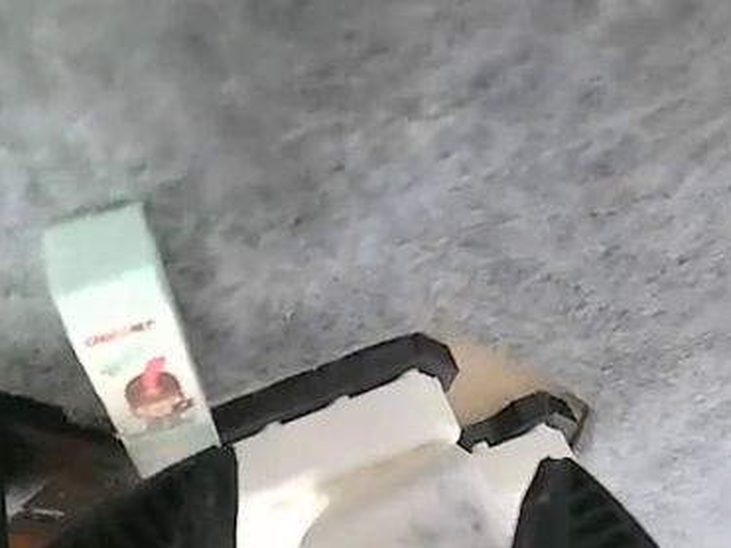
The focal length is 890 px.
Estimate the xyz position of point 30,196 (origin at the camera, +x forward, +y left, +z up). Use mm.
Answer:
(124, 47, 11)

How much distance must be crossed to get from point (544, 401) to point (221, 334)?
0.307ft

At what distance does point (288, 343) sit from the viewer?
168 millimetres

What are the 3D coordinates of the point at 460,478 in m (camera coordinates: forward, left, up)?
(0.167, -0.018, -0.038)

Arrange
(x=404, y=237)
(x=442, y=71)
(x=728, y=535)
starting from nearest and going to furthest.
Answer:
(x=442, y=71), (x=404, y=237), (x=728, y=535)

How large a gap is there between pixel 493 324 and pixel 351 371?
3.1 cm

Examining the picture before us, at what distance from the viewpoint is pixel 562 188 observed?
16.0 centimetres

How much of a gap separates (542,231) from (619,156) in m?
0.02

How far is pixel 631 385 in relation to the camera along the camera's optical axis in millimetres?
223

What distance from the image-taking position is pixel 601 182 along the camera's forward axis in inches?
6.40

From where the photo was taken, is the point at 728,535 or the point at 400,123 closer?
the point at 400,123

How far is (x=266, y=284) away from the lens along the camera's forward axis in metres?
0.15

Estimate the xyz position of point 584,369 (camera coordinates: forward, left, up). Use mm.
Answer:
(210, -51, -22)

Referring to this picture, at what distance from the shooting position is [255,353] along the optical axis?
167 millimetres

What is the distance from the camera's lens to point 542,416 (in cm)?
22.1

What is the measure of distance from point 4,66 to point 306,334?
7.7 cm

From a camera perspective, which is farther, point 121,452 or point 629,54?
point 121,452

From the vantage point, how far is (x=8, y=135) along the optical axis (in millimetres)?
116

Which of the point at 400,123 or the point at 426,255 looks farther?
the point at 426,255

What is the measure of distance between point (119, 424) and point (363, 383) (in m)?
0.06

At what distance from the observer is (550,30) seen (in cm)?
13.4

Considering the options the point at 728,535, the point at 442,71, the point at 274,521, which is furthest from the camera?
the point at 728,535
